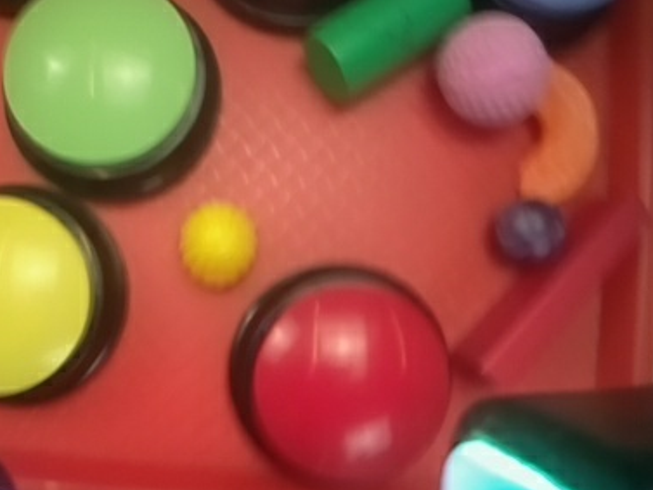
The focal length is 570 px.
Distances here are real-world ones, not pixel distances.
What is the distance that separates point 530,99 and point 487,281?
0.241ft

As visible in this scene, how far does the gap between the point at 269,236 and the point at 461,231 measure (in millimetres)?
80

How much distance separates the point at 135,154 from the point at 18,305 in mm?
68

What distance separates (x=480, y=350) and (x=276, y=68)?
0.461 feet

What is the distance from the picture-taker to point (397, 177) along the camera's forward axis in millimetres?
246

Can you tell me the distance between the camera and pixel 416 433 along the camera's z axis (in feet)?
0.68

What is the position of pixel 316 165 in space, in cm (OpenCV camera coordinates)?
(-0.4, -3.3, 24.1)

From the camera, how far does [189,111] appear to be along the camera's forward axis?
0.683 feet

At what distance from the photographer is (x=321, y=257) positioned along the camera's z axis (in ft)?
0.78

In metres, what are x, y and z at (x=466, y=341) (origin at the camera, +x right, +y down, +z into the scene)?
(0.056, 0.039, 0.236)

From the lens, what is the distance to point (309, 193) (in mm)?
240

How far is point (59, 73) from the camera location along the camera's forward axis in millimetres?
194

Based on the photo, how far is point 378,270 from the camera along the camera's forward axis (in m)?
0.23

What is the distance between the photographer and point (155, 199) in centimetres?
23.0

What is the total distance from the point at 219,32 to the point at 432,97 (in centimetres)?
9.4

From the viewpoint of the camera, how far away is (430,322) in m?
0.22

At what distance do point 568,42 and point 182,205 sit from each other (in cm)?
17.3

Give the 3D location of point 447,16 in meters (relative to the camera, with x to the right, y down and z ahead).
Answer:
(0.046, -0.087, 0.228)
